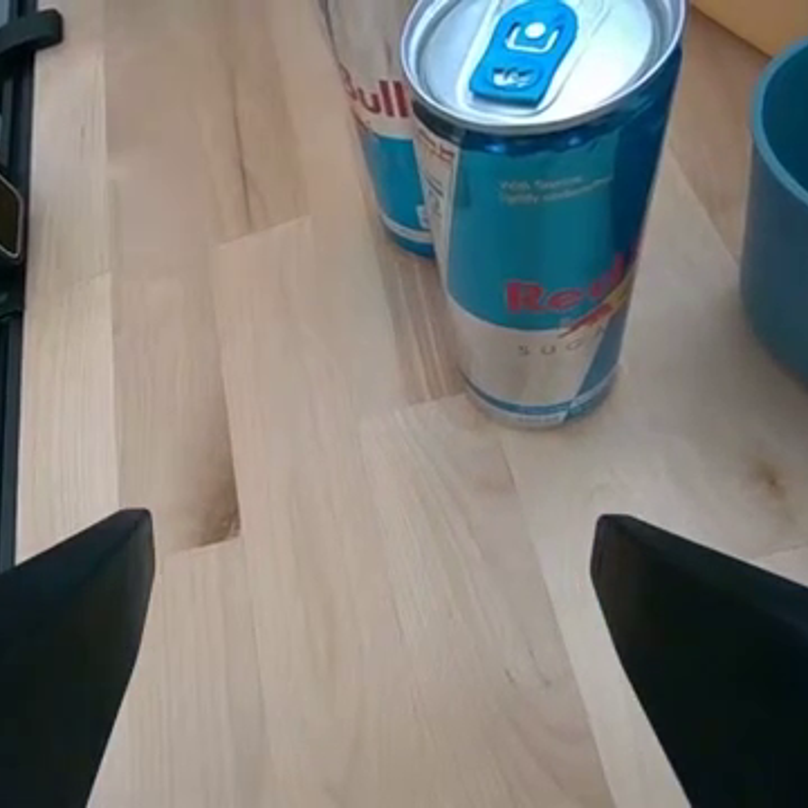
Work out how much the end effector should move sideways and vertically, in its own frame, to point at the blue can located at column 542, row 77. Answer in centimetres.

right 3.4cm, up 6.6cm

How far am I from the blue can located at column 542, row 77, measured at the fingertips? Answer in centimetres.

about 9.1cm

